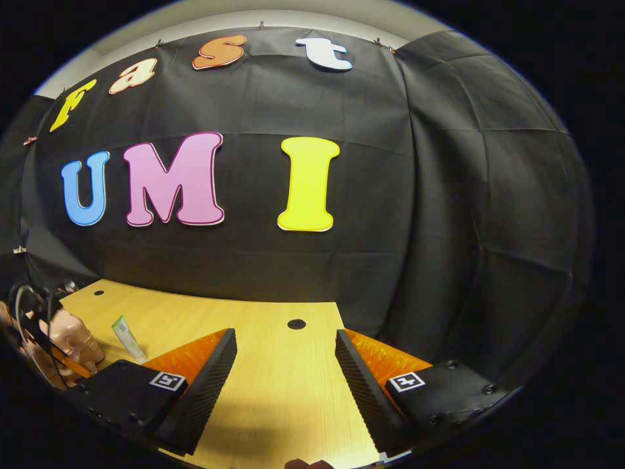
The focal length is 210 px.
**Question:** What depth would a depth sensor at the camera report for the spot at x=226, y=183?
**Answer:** around 522 millimeters

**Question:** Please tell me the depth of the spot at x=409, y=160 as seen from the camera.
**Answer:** around 598 millimeters

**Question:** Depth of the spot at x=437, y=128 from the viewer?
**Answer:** around 493 millimeters

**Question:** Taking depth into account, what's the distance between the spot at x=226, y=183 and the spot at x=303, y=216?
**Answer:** around 242 millimeters

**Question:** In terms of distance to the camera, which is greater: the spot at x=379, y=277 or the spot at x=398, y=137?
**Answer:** the spot at x=379, y=277

